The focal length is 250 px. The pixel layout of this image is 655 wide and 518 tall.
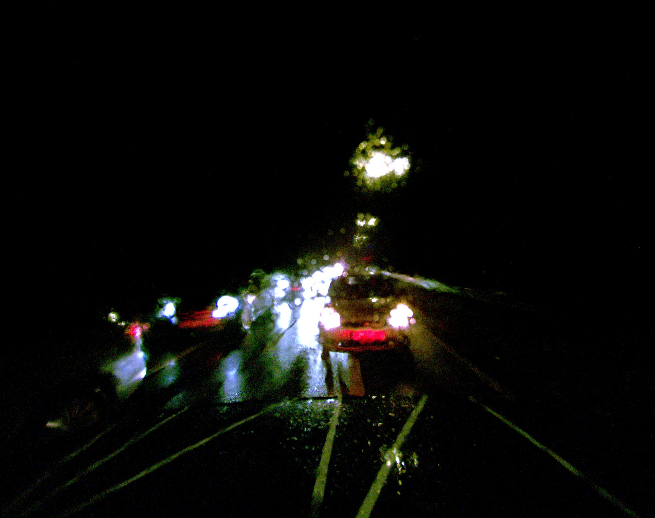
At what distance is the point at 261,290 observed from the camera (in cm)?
796

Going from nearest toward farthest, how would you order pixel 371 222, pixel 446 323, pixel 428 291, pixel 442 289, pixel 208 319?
pixel 208 319
pixel 446 323
pixel 442 289
pixel 428 291
pixel 371 222

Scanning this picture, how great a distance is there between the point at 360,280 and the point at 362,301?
0.66 m

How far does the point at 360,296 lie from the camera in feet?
19.9

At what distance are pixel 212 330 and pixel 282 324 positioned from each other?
2355 millimetres

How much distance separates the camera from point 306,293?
13.6 m

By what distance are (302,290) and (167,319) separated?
26.6 ft

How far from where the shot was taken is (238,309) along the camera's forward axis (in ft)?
20.3

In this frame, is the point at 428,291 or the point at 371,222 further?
the point at 371,222

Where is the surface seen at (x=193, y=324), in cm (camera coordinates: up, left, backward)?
(-144, 294, -569)

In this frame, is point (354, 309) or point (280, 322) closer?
point (354, 309)

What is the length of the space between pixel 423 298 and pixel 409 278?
4580 millimetres

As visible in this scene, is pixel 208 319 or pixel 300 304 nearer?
pixel 208 319

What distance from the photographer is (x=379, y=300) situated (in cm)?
565

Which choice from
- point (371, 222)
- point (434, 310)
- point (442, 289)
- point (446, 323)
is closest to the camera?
point (446, 323)

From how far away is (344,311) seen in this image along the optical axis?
174 inches

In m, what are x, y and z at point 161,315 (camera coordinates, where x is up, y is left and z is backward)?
(-1.23, 3.62, -5.70)

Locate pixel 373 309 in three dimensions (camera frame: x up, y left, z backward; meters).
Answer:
(-0.89, -0.81, -4.42)

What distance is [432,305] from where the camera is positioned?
9153 millimetres

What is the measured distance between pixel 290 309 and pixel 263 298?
19.1ft

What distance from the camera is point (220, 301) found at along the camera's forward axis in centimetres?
598

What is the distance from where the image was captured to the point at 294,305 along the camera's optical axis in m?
13.7

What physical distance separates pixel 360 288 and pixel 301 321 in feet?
10.5
